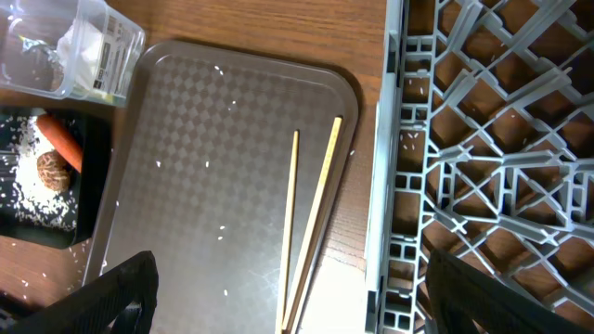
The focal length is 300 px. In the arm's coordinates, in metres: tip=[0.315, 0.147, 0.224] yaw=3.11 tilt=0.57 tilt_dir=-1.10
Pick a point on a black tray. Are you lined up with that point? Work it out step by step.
Black tray: at (89, 130)
Going straight down, the gripper lands at: (361, 212)
Error right in the image ≈ -0.350 m
Error up in the image ≈ 0.101 m
Image right, in the arm's axes = (cos(yaw), sin(yaw)) = (cos(3.11), sin(3.11)) = (-1.000, 0.032)
Image up, in the arm's axes = (-sin(yaw), cos(yaw)) = (-0.032, -1.000)
Move = error right * image right + error up * image up = -0.350 * (-1.000, 0.032) + 0.101 * (-0.032, -1.000) = (0.347, -0.112) m
New position = tip + move = (0.315, 0.147) + (0.347, -0.112) = (0.662, 0.035) m
Length of the move = sqrt(0.347^2 + (-0.112)^2) = 0.365 m
Lined up (within 0.02 m)? 0.365 >= 0.02, so no
